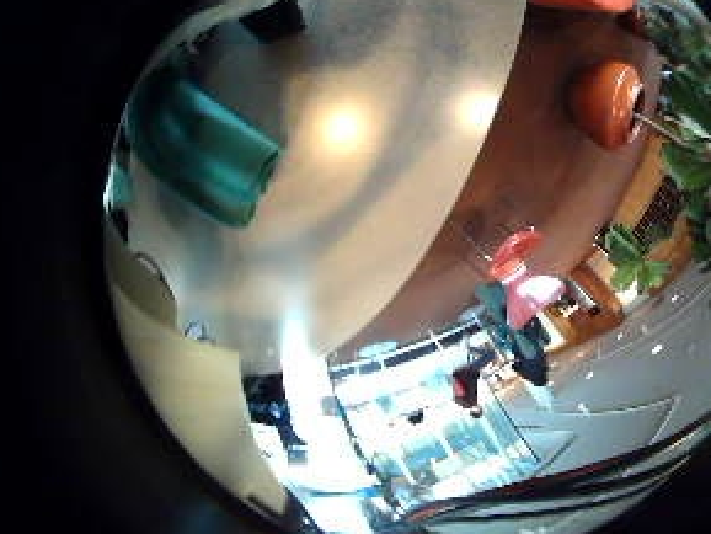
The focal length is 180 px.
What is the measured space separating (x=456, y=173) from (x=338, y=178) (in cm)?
6.8

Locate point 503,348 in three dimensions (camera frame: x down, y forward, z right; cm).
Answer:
(126.4, 194.4, 185.4)

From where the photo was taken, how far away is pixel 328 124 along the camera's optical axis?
0.068 meters

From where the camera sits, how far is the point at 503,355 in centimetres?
200.6

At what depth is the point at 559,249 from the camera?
6.018 feet

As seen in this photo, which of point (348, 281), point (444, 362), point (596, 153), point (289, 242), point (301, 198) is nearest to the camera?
point (301, 198)

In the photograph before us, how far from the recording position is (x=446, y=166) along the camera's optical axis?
3.30 inches

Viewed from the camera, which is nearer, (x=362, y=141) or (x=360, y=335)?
(x=362, y=141)

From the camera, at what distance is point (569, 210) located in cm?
112.0

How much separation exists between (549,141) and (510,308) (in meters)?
1.260

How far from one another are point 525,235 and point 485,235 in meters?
0.567

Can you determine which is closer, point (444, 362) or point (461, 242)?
point (461, 242)

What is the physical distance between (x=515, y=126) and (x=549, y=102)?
1.154 feet

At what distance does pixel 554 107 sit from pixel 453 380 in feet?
10.363

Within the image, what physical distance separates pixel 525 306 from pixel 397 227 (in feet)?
3.987

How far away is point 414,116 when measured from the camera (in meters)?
0.064

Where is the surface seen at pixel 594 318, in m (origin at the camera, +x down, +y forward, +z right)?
(2.248, 2.399, 6.572)

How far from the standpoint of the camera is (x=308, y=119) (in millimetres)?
65

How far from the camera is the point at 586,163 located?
61.3 cm

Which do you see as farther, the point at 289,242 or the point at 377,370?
the point at 377,370

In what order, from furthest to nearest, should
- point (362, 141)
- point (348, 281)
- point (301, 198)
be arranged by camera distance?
point (348, 281)
point (301, 198)
point (362, 141)

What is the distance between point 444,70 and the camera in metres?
0.045

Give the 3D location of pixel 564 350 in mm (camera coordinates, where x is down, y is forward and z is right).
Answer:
(3093, 2981, 5603)
